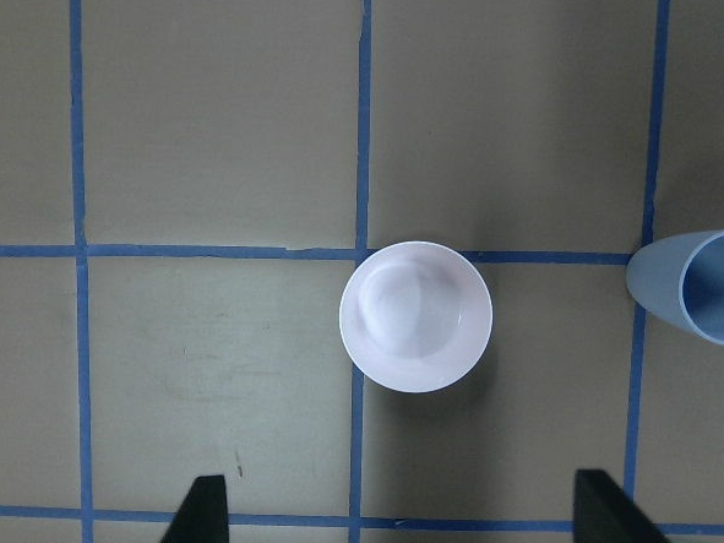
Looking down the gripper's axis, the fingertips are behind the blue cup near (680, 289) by 23 cm.
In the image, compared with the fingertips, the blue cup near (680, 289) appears higher.
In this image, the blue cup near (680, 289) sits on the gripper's right.
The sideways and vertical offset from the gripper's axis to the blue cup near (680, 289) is 21 cm right and 3 cm up.
